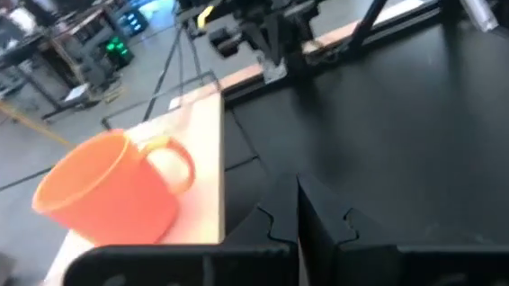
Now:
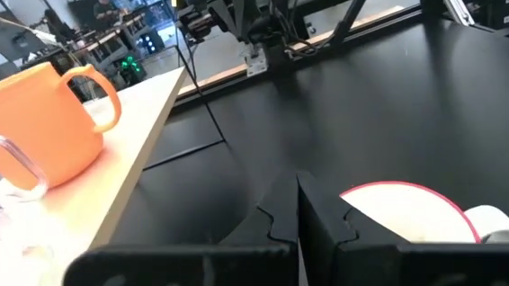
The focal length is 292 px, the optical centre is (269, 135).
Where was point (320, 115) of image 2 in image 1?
[353, 132]
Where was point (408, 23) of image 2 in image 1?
[427, 24]
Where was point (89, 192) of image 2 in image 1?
hidden
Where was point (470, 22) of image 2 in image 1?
[491, 27]
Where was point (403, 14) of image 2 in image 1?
[421, 13]
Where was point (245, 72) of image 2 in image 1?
[261, 77]
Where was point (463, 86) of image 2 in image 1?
[495, 106]
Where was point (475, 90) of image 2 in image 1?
[507, 111]
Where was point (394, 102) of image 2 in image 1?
[426, 121]
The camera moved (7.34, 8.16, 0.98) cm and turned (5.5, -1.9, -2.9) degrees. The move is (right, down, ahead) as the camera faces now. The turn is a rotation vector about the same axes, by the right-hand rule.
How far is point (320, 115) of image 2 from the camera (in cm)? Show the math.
Match in image 1: (353, 132)
Lens distortion: small
Without the rotation = (353, 132) rotated by (-5.5, 1.9, 2.9) degrees = (363, 165)
Disparity in y = 165 - 115 = 50 px
Pixels from centre = 165 - 135 = 30 px
Depth = (focal length · move down - pixels from centre · move ahead) / disparity = (292 · 8.16 - 30 · 0.98) / 50 = (2382.72 - 29.4) / 50 = 2353.32 / 50 = 47.1 cm
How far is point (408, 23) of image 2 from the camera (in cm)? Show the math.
Match in image 1: (427, 24)
Lens distortion: small
Without the rotation = (427, 24) rotated by (-5.5, 1.9, 2.9) degrees = (439, 61)
Disparity in y = 61 - 23 = 38 px
Pixels from centre = 61 - 135 = -74 px
Depth = (focal length · move down - pixels from centre · move ahead) / disparity = (292 · 8.16 - (-74) · 0.98) / 38 = (2382.72 - (-72.52)) / 38 = 2455.24 / 38 = 64.6 cm
